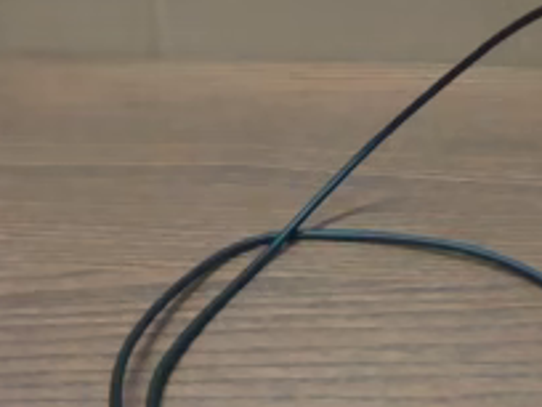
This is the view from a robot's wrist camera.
Straight-line distance, the surface at [285, 6] to the surface at [296, 211]: 0.21 m.
The depth of the surface at [296, 211] is 0.46 m.
The z-distance from the camera to the surface at [538, 57] is 0.60 m.
The surface at [362, 168] is at a depth of 0.50 m.
The estimated distance from the surface at [431, 405] to the surface at [89, 67] is 0.39 m.
